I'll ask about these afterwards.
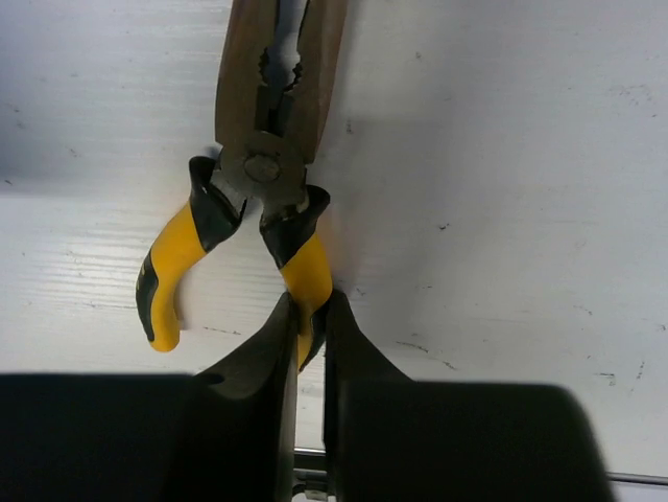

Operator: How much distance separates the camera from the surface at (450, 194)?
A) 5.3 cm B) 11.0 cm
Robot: B
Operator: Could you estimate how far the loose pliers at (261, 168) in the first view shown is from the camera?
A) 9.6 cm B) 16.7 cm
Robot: A
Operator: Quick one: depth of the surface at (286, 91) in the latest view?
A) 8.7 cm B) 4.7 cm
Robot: A
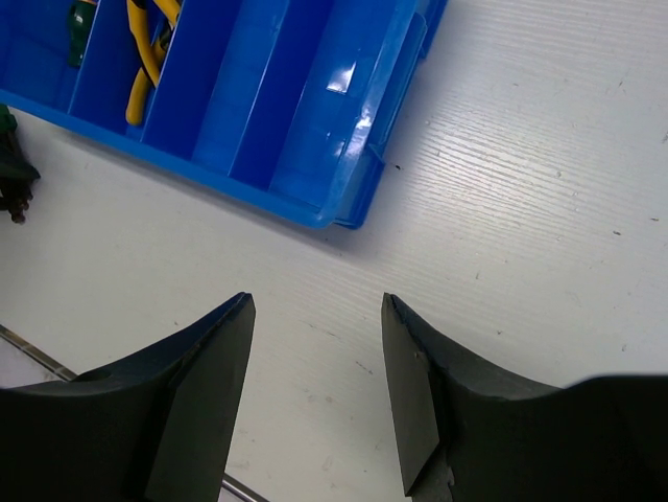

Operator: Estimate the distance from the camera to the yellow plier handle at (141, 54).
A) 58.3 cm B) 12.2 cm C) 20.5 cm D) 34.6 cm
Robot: D
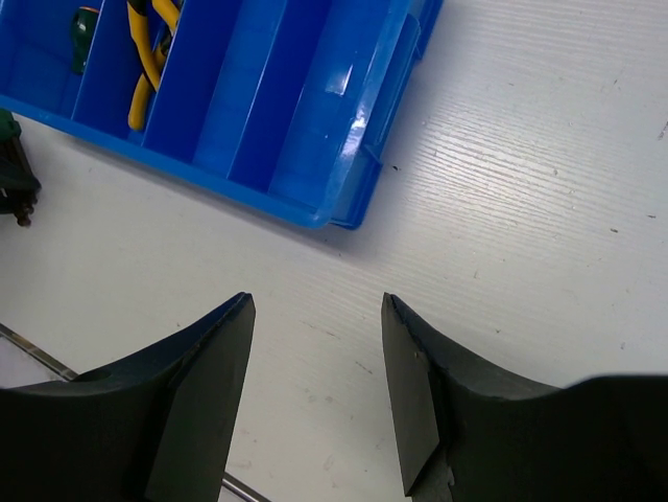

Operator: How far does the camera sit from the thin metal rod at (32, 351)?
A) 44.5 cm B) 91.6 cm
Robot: A
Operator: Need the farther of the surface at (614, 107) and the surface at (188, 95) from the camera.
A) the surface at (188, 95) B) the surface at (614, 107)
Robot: A
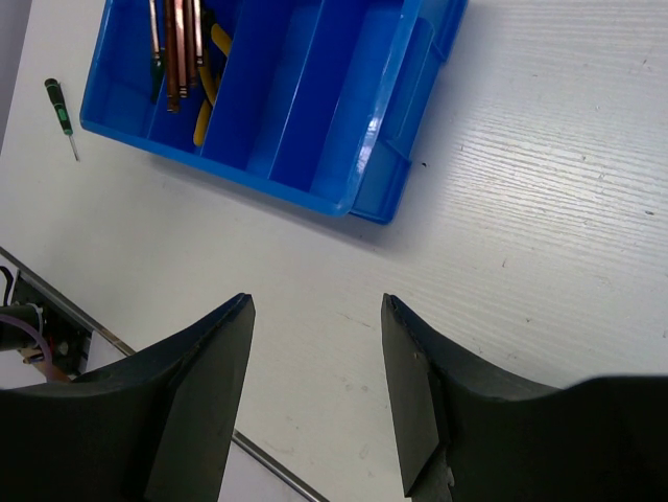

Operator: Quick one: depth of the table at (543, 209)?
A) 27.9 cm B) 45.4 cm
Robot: A
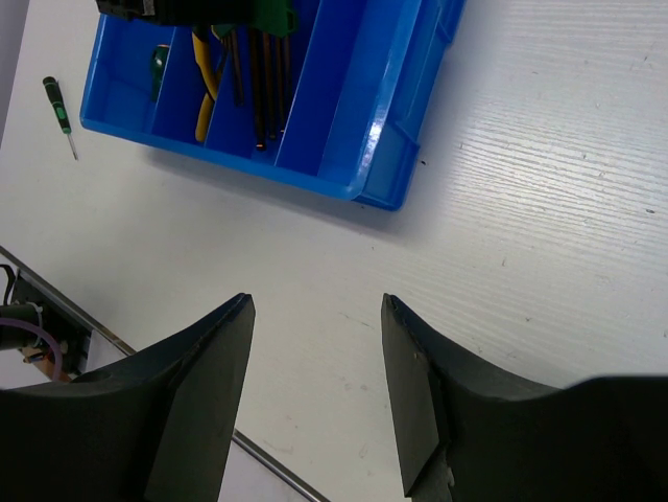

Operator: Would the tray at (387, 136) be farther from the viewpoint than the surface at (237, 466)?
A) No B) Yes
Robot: A
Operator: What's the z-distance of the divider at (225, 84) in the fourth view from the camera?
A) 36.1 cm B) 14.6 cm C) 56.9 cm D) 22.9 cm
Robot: A
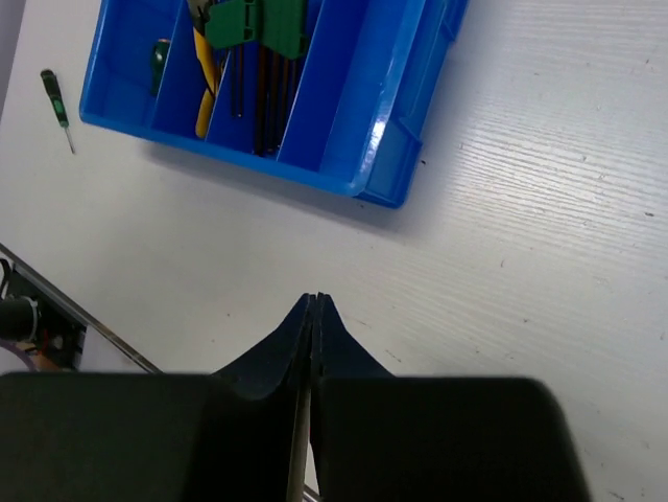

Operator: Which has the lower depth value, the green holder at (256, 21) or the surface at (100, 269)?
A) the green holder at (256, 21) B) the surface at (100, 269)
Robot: A
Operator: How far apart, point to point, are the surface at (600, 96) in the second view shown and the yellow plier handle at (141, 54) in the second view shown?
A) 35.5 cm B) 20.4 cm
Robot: A
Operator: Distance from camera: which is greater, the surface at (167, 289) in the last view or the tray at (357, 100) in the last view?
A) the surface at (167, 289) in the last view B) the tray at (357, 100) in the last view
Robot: A
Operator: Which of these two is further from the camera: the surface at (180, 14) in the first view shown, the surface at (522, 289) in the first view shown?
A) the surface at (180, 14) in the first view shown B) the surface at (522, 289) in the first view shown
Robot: B
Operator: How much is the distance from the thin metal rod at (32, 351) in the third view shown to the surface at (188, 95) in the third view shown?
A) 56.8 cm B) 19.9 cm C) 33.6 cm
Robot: C
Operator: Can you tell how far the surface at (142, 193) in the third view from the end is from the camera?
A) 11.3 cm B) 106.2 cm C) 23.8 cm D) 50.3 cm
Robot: D
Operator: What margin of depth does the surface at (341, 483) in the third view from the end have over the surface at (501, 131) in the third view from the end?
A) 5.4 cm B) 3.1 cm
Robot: A
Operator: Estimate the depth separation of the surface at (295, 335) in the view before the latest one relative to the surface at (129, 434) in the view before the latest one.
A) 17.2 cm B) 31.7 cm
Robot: B
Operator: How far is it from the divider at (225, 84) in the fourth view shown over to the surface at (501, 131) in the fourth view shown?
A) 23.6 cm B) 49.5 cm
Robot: A
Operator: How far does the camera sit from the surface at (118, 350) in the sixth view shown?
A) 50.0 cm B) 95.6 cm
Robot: A
